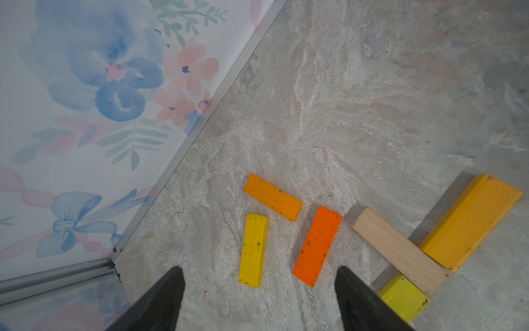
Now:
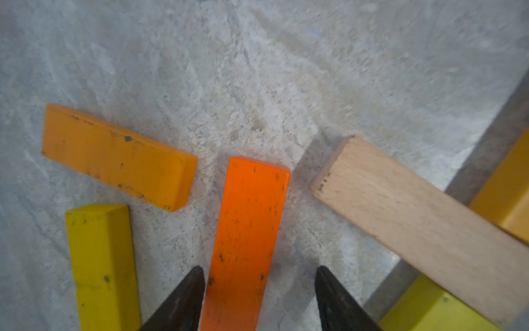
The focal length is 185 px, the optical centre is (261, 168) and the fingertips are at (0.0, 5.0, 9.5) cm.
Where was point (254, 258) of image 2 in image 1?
[322, 246]
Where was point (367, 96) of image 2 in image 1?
[377, 193]
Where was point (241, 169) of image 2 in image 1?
[323, 211]
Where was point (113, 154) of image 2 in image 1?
[273, 195]
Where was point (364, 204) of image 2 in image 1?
[370, 233]
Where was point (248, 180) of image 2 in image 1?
[325, 215]
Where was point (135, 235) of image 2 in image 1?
[268, 230]
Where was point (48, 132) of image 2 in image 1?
[248, 182]
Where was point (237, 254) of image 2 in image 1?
[315, 243]
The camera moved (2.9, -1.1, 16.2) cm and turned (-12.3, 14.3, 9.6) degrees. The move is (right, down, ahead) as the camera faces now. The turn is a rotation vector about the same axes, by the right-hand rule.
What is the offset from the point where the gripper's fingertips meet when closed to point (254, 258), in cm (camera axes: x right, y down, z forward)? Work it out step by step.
Match in image 1: (322, 246)
Lens distortion: small, but non-square pixels can throw off triangulation
Depth: about 8.7 cm
Right of the camera: about -0.3 cm
Down from the camera: about 4.0 cm
From the fingertips = (right, down, depth) - fingertips = (-0.3, 4.0, 8.7) - (0.0, 5.0, 9.5) = (-0.3, -1.0, -0.8) cm
Would the fingertips close on that exact spot? maybe
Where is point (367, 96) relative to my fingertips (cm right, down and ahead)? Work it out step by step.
Match in image 1: (377, 193)
Lens distortion: small
Corrected for the turn = (377, 193) rotated by (12.3, -14.3, -9.6) degrees = (320, 139)
Shift in x = 320 - 367 = -47 px
Pixels from centre = 320 - 261 = 59 px
Depth = (focal length * move right - pixels from centre * move ahead) / shift = (185 * 2.9 - 59 * 16.2) / (-47) = (536.5 - 955.8) / (-47) = -419.3 / (-47) = 8.9 cm
Right of the camera: about 5.2 cm
Down from the camera: about -3.3 cm
From the fingertips = (right, down, depth) - fingertips = (5.2, -3.3, 8.9) - (0.0, 5.0, 9.5) = (5.2, -8.3, -0.6) cm
Would the fingertips close on that exact spot? no
